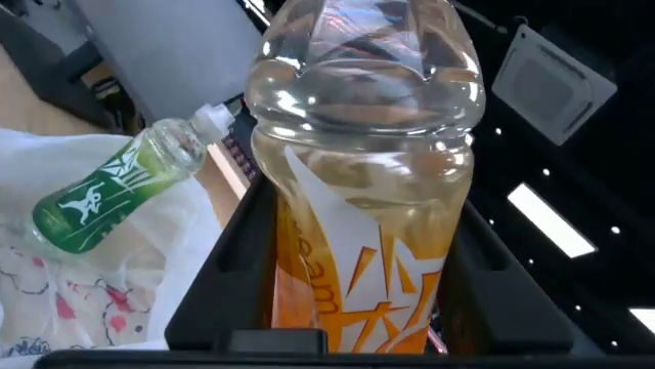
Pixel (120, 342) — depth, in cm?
34.8 cm
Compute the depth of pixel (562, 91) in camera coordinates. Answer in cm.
244.1 cm
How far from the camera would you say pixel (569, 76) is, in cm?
234.2 cm
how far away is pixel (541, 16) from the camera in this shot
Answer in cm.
242.4 cm
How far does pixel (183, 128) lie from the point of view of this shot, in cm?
36.1 cm
